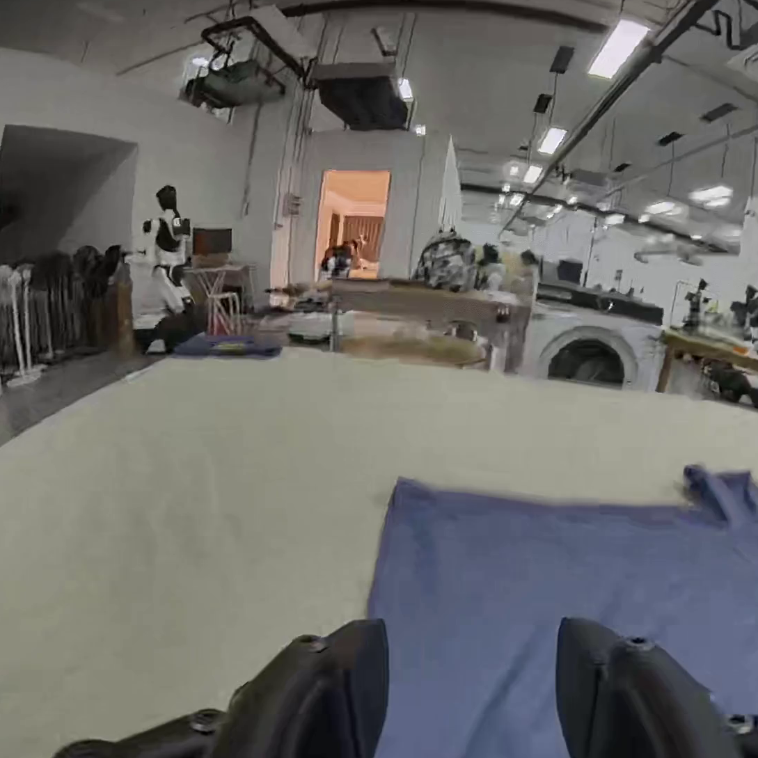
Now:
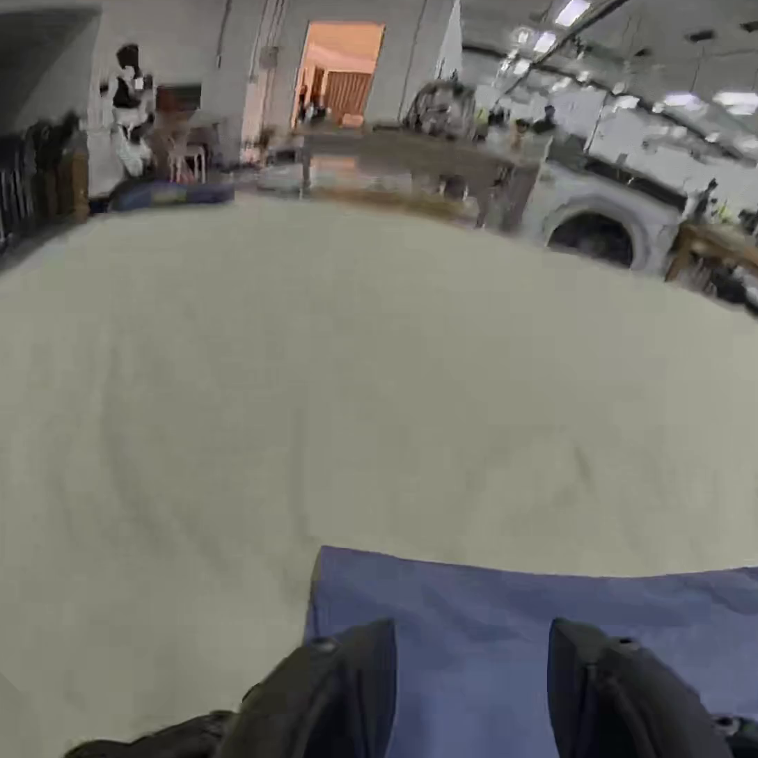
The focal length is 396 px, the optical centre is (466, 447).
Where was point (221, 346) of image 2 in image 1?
[300, 462]
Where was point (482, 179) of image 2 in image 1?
[487, 319]
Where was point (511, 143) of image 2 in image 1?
[509, 282]
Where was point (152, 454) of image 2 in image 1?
[263, 521]
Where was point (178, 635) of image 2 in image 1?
[284, 611]
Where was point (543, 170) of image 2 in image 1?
[535, 309]
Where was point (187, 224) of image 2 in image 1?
[252, 371]
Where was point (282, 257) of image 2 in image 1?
[331, 402]
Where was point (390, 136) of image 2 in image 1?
[403, 288]
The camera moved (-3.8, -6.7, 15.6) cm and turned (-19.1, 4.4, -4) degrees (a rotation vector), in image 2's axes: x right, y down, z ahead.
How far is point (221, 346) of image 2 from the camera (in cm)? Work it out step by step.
In image 1: (300, 462)
Lens distortion: too large to triangulate
Estimated depth ≈ 29.7 cm
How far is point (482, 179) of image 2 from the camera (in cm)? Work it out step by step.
In image 1: (487, 319)
Lens distortion: too large to triangulate
Estimated depth ≈ 130.6 cm
